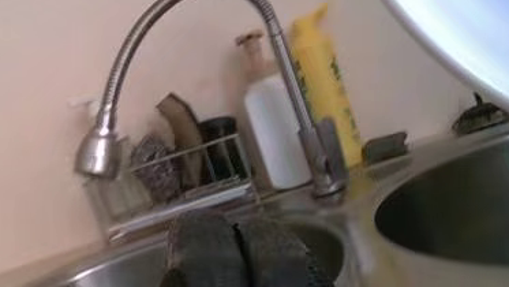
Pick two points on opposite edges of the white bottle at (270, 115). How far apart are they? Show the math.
Actual size: about 18.5 cm
Edges: (244, 36), (294, 186)
Size in pixels = sqrt((294 - 244)^2 + (186 - 36)^2) = 158 px
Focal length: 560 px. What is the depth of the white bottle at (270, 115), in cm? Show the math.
Distance = focal length * actual size / size in pixels = 560 * 18.5 / 158 = 65.6 cm
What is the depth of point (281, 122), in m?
0.638
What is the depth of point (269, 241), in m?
0.083
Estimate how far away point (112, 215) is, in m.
0.709
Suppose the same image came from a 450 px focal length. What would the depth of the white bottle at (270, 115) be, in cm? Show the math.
Distance = focal length * actual size / size in pixels = 450 * 18.5 / 158 = 52.7 cm
